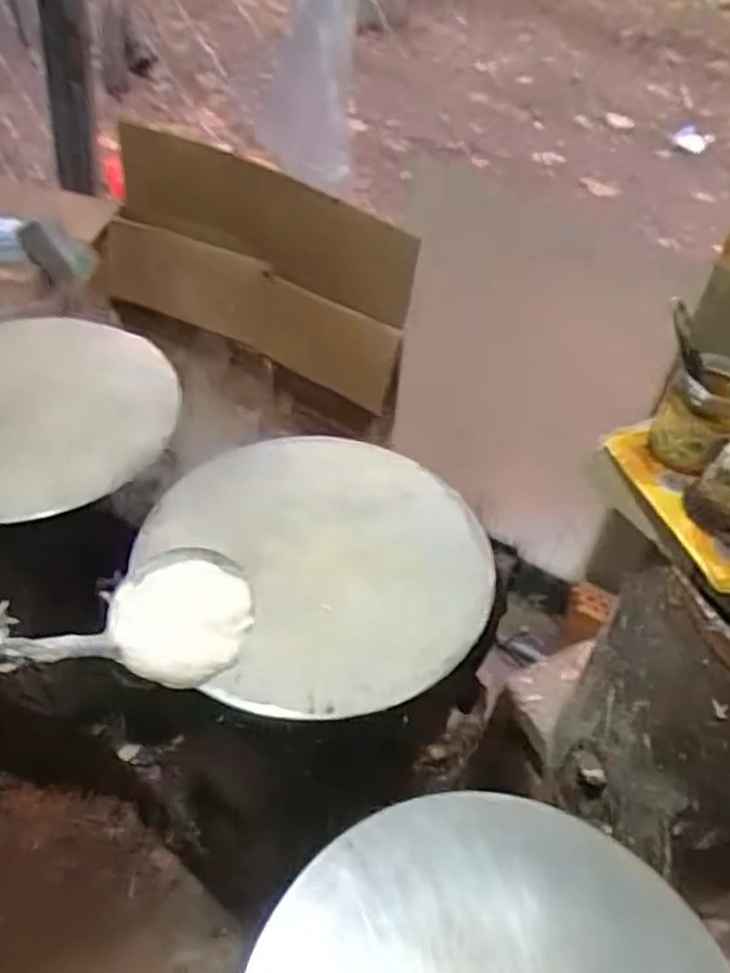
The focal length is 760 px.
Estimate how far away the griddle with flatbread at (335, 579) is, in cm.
83.3
